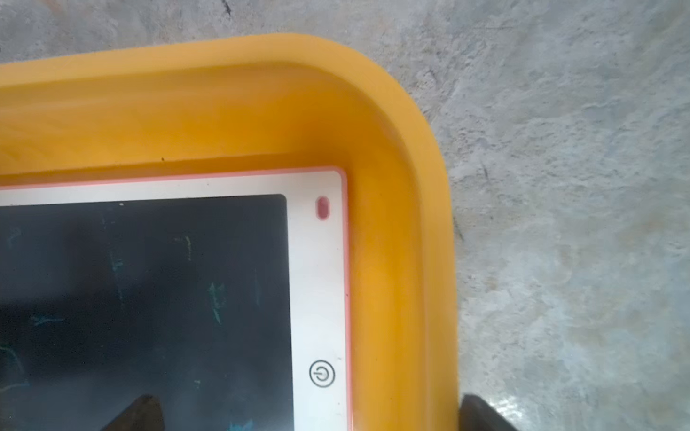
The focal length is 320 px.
From the lens, the spot at (90, 206) is about 15.4 centimetres away.
Relative to the camera, the spot at (123, 195) sits at a depth of 15.3 centimetres.
The range from the camera to the spot at (263, 206) is 14.8 centimetres.
The distance between the lens and the spot at (71, 145) is 13.9 centimetres.
Straight-line distance, the spot at (90, 206) to the spot at (123, 195): 2.1 centimetres.
The camera sees the spot at (74, 184) at a depth of 15.4 centimetres.
Going straight from the spot at (265, 188) to the spot at (71, 145) covers 9.3 centimetres.
